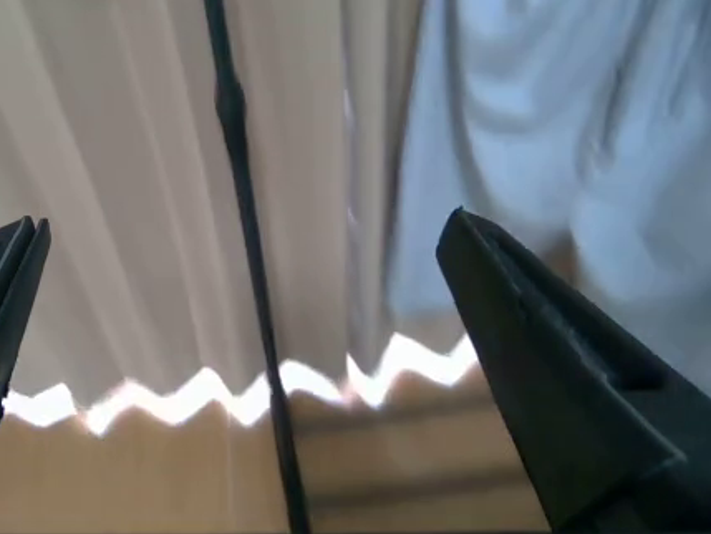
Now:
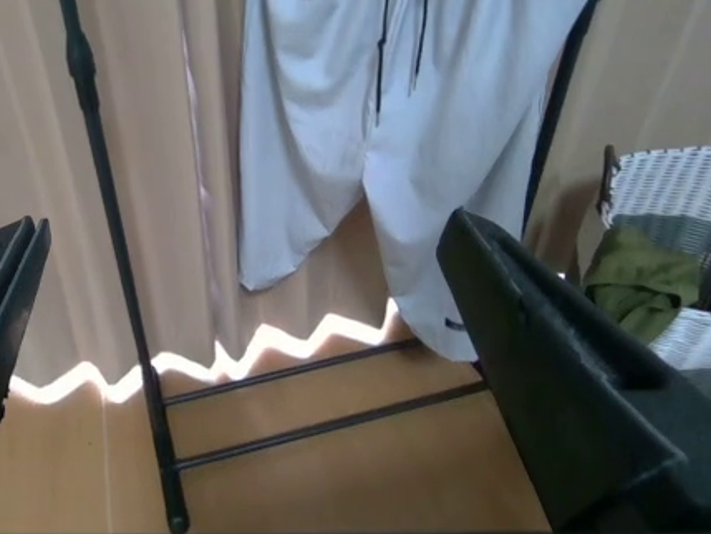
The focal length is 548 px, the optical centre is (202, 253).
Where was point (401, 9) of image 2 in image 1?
[658, 25]
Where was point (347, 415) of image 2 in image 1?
[500, 462]
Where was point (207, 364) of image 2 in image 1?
[337, 377]
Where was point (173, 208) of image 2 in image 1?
[316, 231]
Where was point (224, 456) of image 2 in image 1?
[356, 493]
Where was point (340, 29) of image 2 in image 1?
[557, 45]
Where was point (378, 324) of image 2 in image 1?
hidden
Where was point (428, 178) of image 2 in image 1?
[661, 235]
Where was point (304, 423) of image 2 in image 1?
[448, 466]
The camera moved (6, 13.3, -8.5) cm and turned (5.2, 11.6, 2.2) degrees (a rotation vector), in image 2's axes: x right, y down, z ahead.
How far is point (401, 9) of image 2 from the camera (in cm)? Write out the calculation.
Match in image 1: (658, 25)
Lens distortion: small
With the camera's turn undone = (658, 25) rotated by (-5.2, -11.6, -2.2) degrees = (479, 93)
Disparity in y = 93 − 9 = 84 px
Pixels from centre = 93 − 253 = -160 px
Depth = (focal length × move down − pixels from centre × move ahead) ÷ disparity = (548 × 13.3 − (-160) × (-8.5)) ÷ 84 = (7288.4 − 1360) ÷ 84 = 5928.4 ÷ 84 = 70.6 cm
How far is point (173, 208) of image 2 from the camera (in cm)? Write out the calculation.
Match in image 1: (316, 231)
Lens distortion: small
With the camera's turn undone = (316, 231) rotated by (-5.2, -11.6, -2.2) degrees = (203, 279)
Disparity in y = 279 − 208 = 71 px
Pixels from centre = 279 − 253 = 26 px
Depth = (focal length × move down − pixels from centre × move ahead) ÷ disparity = (548 × 13.3 − 26 × (-8.5)) ÷ 71 = (7288.4 − (-221)) ÷ 71 = 7509.4 ÷ 71 = 105.8 cm
